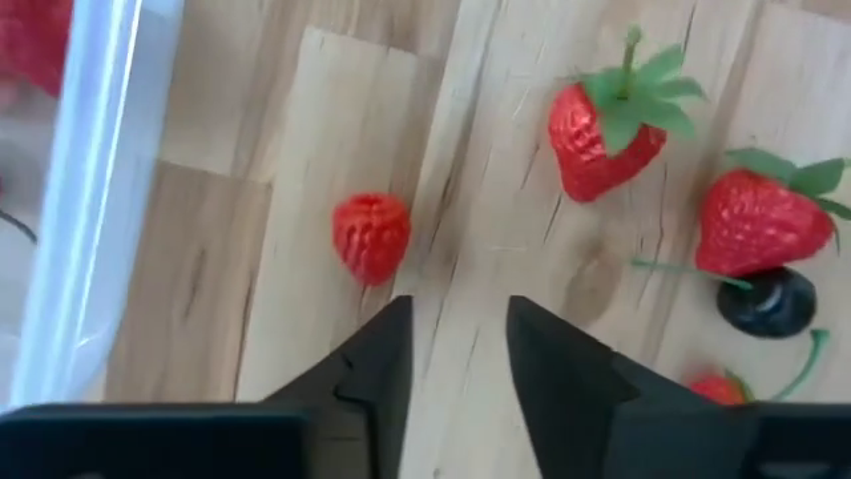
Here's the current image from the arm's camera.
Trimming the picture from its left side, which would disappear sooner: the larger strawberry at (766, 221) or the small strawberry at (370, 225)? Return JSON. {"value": "the small strawberry"}
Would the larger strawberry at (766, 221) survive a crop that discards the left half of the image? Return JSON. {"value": "yes"}
